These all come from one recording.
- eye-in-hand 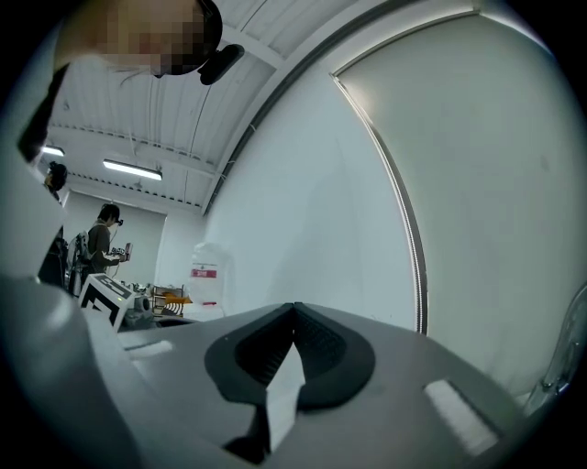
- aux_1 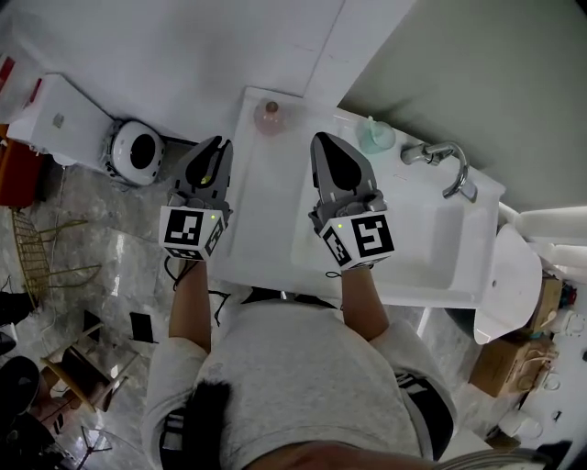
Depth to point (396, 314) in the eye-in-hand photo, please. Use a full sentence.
The camera sees point (396, 314) in the eye-in-hand photo at a depth of 7.7 inches.
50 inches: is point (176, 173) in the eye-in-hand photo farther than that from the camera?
Yes
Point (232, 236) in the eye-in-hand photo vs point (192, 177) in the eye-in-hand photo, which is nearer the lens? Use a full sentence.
Between point (232, 236) in the eye-in-hand photo and point (192, 177) in the eye-in-hand photo, the one more in the foreground is point (232, 236) in the eye-in-hand photo.
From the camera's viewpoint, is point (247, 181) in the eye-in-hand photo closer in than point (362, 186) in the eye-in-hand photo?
No
